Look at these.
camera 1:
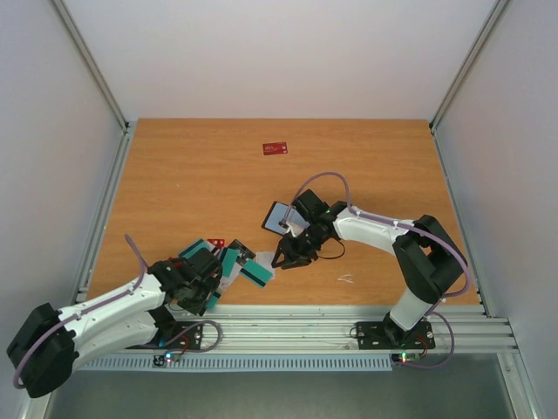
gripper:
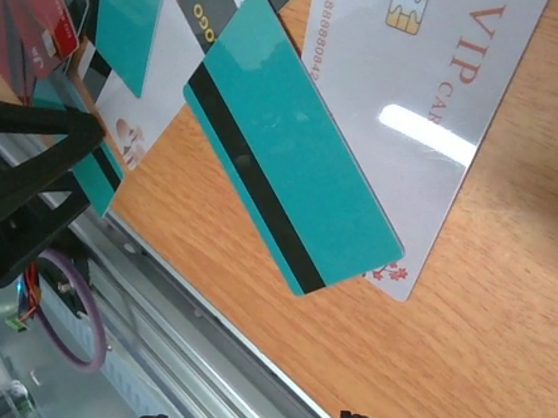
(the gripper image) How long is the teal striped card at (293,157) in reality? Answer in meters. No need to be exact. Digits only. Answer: 0.09
